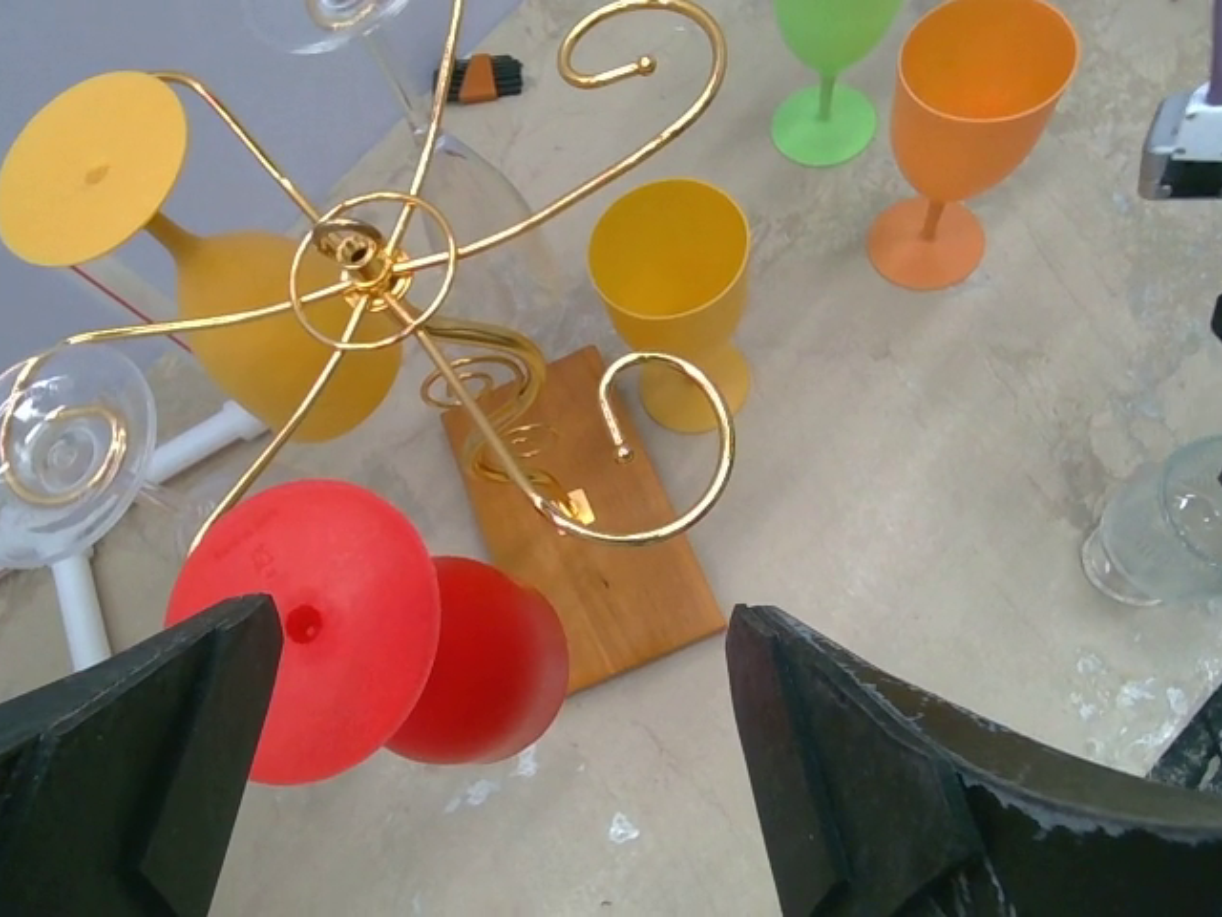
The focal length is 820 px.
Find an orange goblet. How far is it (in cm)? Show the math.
Position in the image: (991, 48)
Edge pixels: (892, 104), (1017, 166)
Span in the image = sqrt((1017 - 892)**2 + (166 - 104)**2) = 140 px
Real span ~ 7.4 cm
Distance = focal length * real span / span in the image = 820 * 7.4 / 140 = 43.3 cm
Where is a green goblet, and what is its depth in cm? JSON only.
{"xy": [823, 123], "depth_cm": 60.3}
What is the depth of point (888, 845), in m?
0.08
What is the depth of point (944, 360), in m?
0.53
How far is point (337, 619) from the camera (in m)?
0.20
